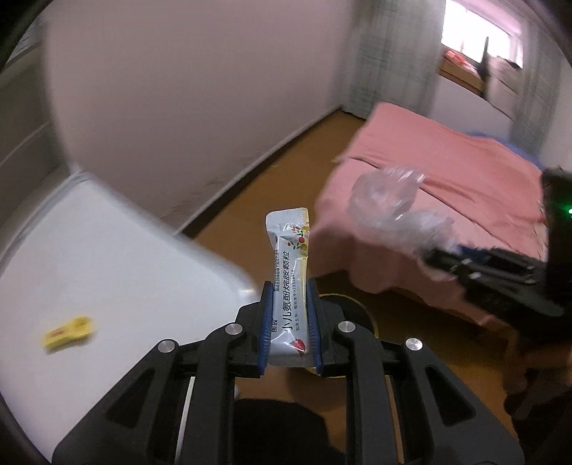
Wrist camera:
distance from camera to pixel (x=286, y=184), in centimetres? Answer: About 131.0 centimetres
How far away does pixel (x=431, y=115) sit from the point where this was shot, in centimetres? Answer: About 186.3 centimetres
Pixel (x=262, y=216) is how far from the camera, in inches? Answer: About 43.9 inches
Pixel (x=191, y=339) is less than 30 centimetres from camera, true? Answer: Yep
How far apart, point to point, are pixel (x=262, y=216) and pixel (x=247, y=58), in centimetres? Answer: About 78.4 centimetres
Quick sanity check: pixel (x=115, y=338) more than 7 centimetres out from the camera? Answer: Yep
